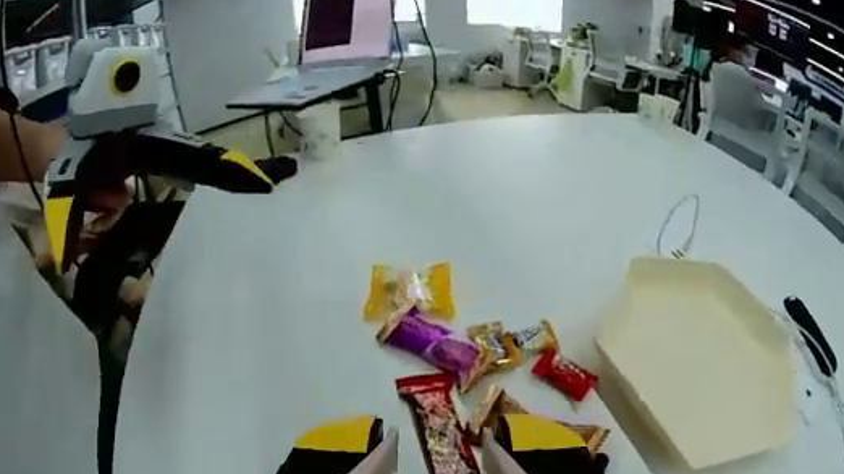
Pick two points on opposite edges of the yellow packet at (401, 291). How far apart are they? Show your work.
Real span ≈ 6.9 cm
Opposite edges: (368, 292), (449, 291)
Span in pixels = √((449 - 368)² + (292 - 291)²) = 81 px
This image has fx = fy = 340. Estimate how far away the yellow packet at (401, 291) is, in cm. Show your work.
Distance from the camera = focal length · real span / span in pixels = 340 · 6.9 / 81 = 29.0 cm
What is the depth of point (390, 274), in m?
0.290
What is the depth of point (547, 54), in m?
3.575
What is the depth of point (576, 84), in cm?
321.7
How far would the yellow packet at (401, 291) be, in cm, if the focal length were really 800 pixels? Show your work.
Distance from the camera = focal length · real span / span in pixels = 800 · 6.9 / 81 = 68.1 cm
